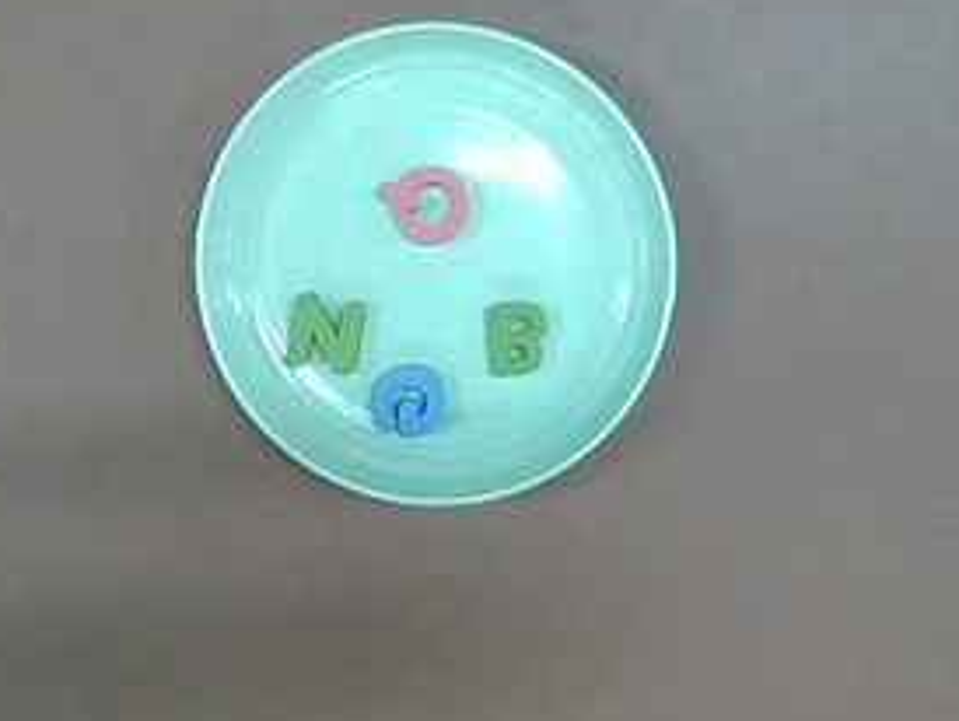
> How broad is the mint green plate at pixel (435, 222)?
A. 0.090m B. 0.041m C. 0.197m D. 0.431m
C
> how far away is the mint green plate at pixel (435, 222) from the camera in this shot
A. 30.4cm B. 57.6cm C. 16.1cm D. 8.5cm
B
